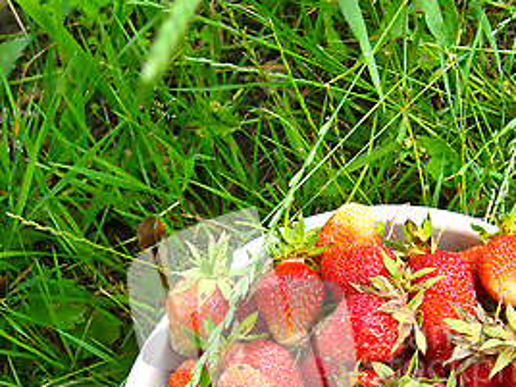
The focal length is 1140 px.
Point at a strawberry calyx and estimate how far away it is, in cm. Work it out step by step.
Position in the image: (401, 297)
Edge pixels: (386, 253), (422, 353)
Apparent size = sqrt((422 - 386)**2 + (353 - 253)**2) = 106 px
True size ~ 3.6 cm
Depth = focal length * true size / apparent size = 1140 * 3.6 / 106 = 38.7 cm
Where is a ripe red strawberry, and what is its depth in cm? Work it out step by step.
Position in the image: (199, 299)
Edge pixels: (180, 351), (224, 235)
Apparent size = sqrt((224 - 180)**2 + (351 - 235)**2) = 124 px
True size ~ 4.3 cm
Depth = focal length * true size / apparent size = 1140 * 4.3 / 124 = 39.5 cm
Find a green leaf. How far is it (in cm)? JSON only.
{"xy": [353, 14], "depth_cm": 40.1}
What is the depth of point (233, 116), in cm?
50.7
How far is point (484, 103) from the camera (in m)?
0.511
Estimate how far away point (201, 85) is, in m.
0.498
